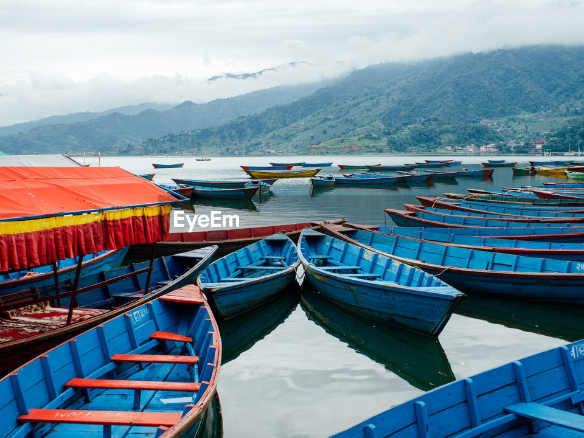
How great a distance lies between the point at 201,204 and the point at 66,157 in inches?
984

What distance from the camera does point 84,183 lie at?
8235 millimetres

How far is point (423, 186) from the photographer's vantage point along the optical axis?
51569mm

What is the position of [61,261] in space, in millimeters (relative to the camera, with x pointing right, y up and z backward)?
(-7696, -1430, -14101)

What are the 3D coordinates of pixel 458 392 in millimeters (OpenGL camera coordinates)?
(1941, -2025, -5121)

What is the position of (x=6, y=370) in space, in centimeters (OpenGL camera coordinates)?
(-463, -245, -682)

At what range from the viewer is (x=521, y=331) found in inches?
405

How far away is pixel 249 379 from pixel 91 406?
313 centimetres

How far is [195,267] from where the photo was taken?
37.6ft

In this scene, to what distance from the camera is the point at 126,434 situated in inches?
215

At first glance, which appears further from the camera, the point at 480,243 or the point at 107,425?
the point at 480,243

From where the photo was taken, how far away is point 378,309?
10.3 m

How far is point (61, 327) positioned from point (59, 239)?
1.79 m

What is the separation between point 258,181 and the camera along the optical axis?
42431mm

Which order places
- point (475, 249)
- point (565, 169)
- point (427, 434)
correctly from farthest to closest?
point (565, 169) → point (475, 249) → point (427, 434)

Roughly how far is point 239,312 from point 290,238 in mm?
6515

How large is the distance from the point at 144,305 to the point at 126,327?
63cm

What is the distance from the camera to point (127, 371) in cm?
713

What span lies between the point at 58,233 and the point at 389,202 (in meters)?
33.0

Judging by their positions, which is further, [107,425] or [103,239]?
[103,239]

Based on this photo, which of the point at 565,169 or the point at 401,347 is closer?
the point at 401,347

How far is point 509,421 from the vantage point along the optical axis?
5288 millimetres

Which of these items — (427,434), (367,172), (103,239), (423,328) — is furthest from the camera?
(367,172)
